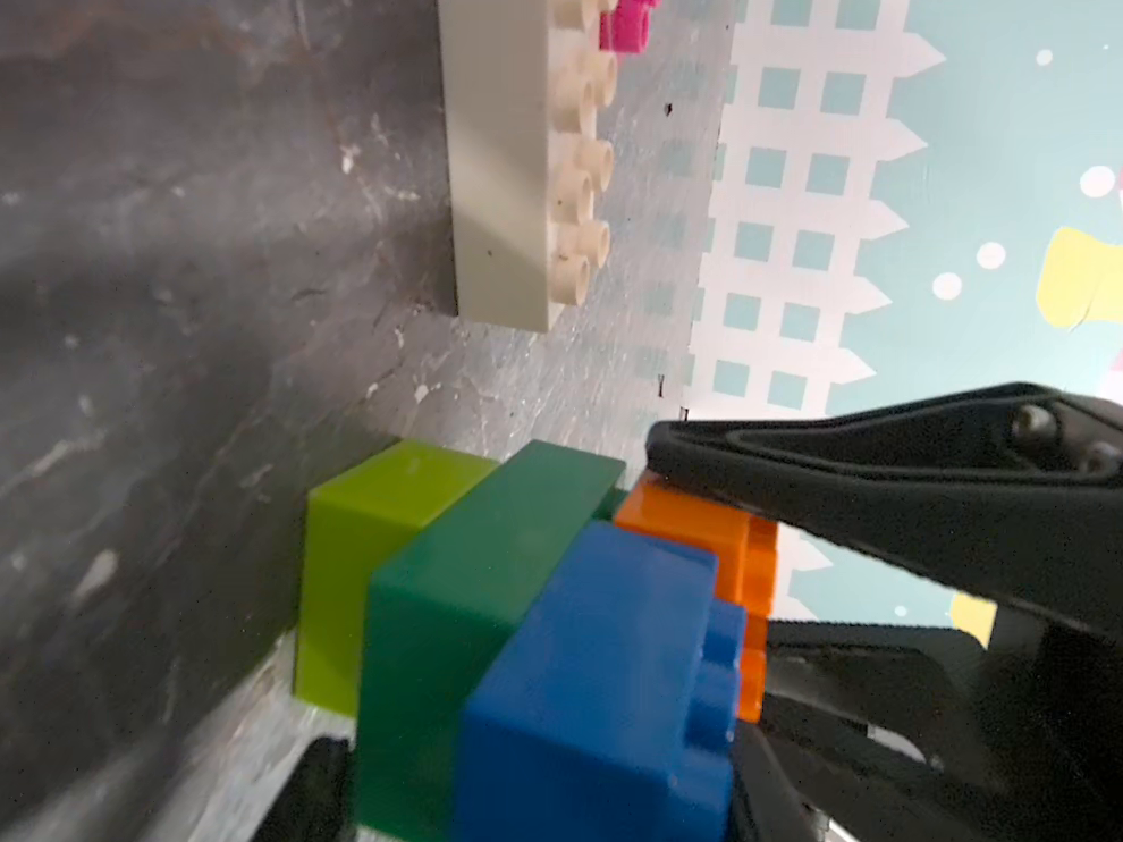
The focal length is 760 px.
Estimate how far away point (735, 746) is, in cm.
9.0
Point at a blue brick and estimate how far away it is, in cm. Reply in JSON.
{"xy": [594, 779], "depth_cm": 7.5}
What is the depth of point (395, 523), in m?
0.108
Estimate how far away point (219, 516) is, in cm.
9.2
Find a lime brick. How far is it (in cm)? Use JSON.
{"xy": [368, 508], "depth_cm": 10.9}
